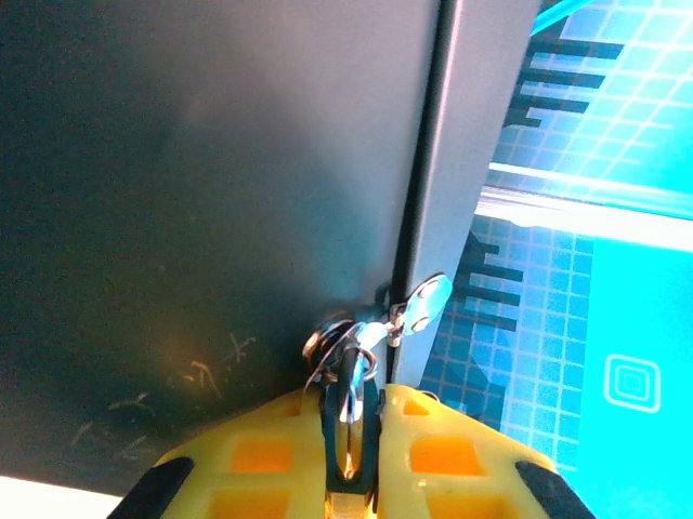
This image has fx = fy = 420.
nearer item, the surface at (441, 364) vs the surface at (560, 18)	the surface at (560, 18)
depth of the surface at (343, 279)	7.9cm
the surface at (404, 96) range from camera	6.2cm
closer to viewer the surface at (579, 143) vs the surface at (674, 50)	the surface at (674, 50)
